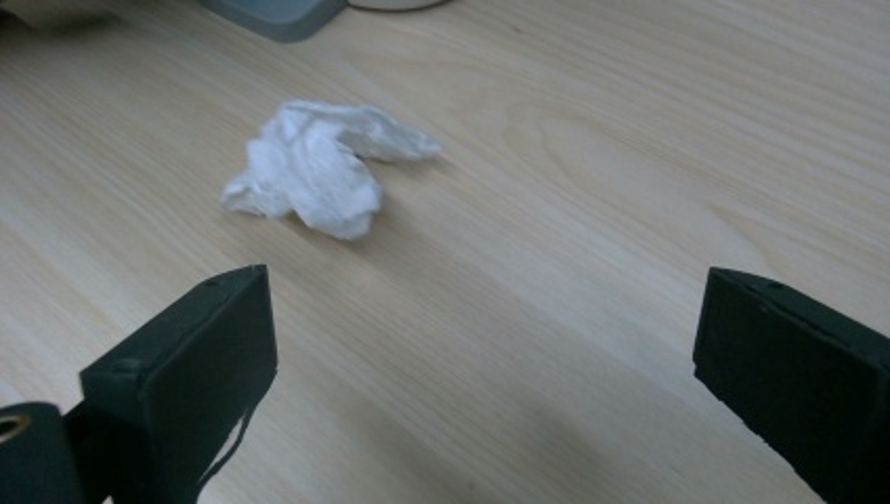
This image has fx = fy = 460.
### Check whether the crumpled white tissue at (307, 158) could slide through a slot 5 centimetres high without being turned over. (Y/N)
Y.

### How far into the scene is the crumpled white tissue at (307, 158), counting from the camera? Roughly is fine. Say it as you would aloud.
Fourteen centimetres.

